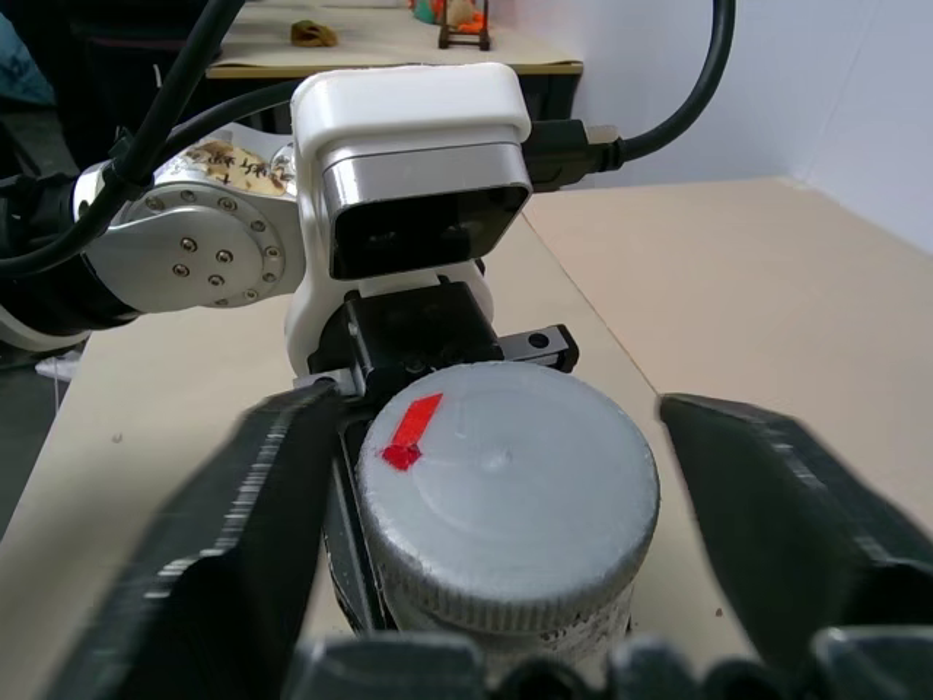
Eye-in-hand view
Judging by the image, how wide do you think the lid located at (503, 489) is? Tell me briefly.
The width across the lid located at (503, 489) works out to 4.6 centimeters.
